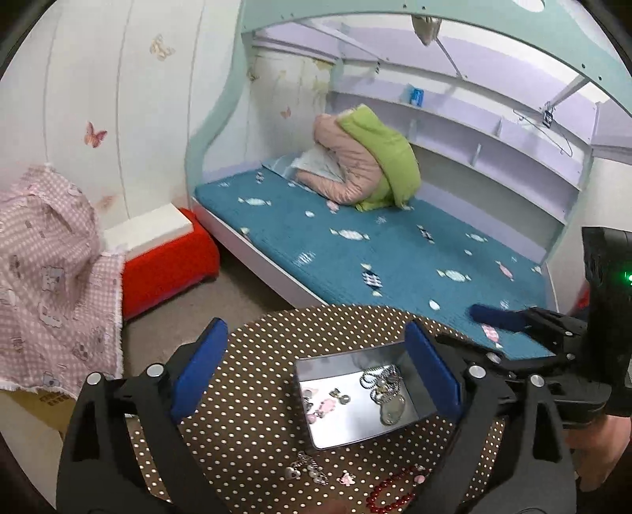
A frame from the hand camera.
Question: Range to the spot at (340, 90)?
(A) 89 centimetres (B) 156 centimetres (C) 51 centimetres
Answer: (B)

Question: Estimate the camera's range to the spot at (196, 72).
(A) 87 centimetres (B) 59 centimetres
Answer: (A)

Question: How far back from the lens is the spot at (407, 249)?
(A) 186 centimetres (B) 105 centimetres (C) 59 centimetres (D) 331 centimetres
Answer: (B)

Question: What's the camera depth reading for the tray at pixel (359, 422)?
(A) 6 centimetres (B) 22 centimetres (C) 3 centimetres (D) 12 centimetres
Answer: (B)

Question: If I'm looking through this camera, how far away is the worktop at pixel (253, 419)?
(A) 10 centimetres (B) 5 centimetres (C) 21 centimetres (D) 2 centimetres
Answer: (C)

Question: How far does the camera sit from the spot at (198, 157)?
(A) 116 centimetres (B) 55 centimetres
Answer: (A)

